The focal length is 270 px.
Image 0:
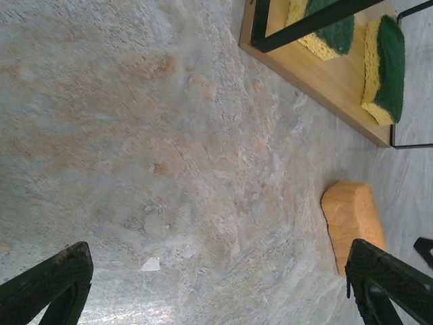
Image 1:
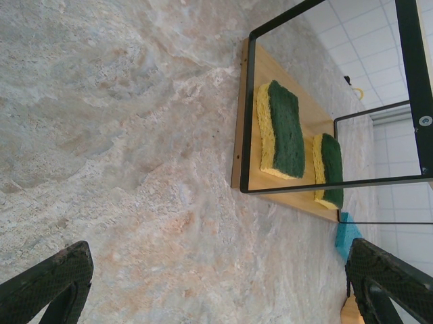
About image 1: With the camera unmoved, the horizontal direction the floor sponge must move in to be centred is left.
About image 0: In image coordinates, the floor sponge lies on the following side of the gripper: right.
